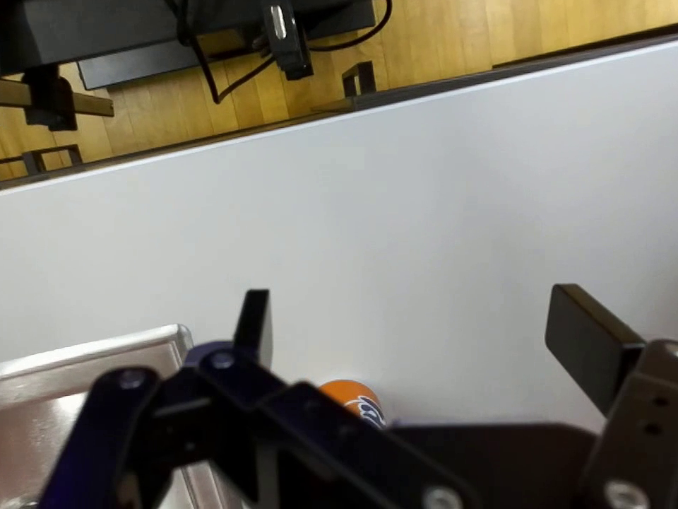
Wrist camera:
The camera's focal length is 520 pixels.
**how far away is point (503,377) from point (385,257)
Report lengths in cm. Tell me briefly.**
roughly 12.8 centimeters

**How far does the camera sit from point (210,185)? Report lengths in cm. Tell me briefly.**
Roughly 32.5 centimeters from the viewpoint.

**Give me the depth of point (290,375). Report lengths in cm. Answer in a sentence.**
It's 36.6 centimeters away.

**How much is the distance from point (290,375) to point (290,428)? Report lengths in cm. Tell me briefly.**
Roughly 28.7 centimeters.

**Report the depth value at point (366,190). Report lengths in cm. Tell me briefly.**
Roughly 33.4 centimeters from the viewpoint.

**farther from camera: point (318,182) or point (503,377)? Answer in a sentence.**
The more distant is point (503,377).

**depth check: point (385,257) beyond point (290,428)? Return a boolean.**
true

